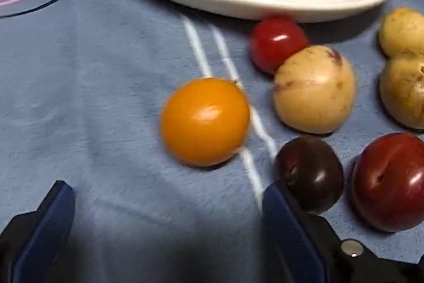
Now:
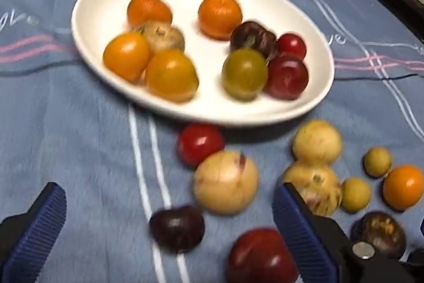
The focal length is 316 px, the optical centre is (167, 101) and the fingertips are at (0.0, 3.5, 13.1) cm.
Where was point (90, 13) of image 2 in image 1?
out of view
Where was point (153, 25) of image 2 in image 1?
out of view
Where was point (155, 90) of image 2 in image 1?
out of view
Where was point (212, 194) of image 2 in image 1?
[308, 99]
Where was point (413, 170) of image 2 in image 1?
out of view
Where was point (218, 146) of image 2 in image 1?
[300, 44]
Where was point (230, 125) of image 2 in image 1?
[313, 16]
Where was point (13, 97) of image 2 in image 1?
[32, 35]
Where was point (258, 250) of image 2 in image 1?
[397, 164]
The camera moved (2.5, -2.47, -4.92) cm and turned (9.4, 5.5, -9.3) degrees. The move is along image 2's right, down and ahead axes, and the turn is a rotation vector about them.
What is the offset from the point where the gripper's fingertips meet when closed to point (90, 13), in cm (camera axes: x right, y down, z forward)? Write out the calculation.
In image 1: out of view, so can't triangulate
Estimated depth ≈ 29.1 cm
Right of the camera ≈ -7.5 cm
Down from the camera ≈ -8.5 cm
From the fingertips = (right, down, depth) - fingertips = (-7.5, -8.5, 29.1) - (0.0, 3.5, 13.1) = (-7.5, -12.0, 16.0) cm
Between the fingers? no
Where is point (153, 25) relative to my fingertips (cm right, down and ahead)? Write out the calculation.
In image 1: out of view, so can't triangulate
Estimated depth ≈ 26.5 cm
Right of the camera = (x - centre x) * depth / focal length = (153 - 167) * 26.5 / 316 = -1.2 cm
Down from the camera = (y - centre y) * depth / focal length = (25 - 101) * 26.5 / 316 = -6.4 cm
From the fingertips = (right, down, depth) - fingertips = (-1.2, -6.4, 26.5) - (0.0, 3.5, 13.1) = (-1.2, -9.9, 13.4) cm
Between the fingers? no
